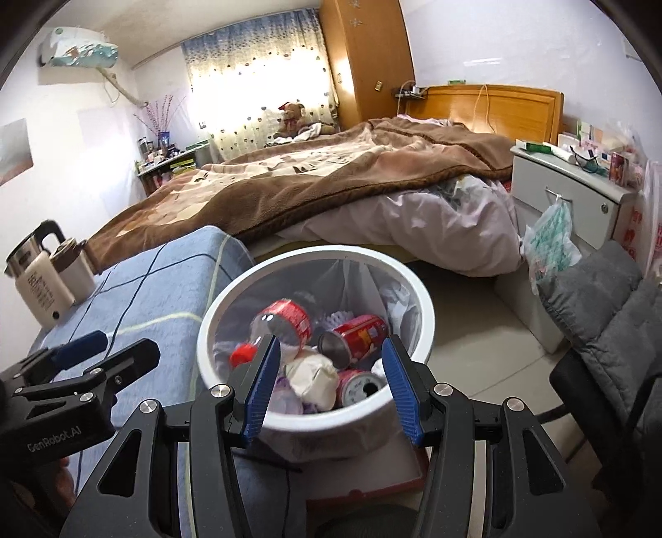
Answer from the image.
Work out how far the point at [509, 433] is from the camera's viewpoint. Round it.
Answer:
It's about 2 inches away.
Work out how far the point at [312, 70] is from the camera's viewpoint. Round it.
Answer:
It's about 77 inches away.
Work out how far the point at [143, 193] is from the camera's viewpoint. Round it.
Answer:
It's about 77 inches away.
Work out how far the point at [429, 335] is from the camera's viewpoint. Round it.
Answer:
It's about 8 inches away.
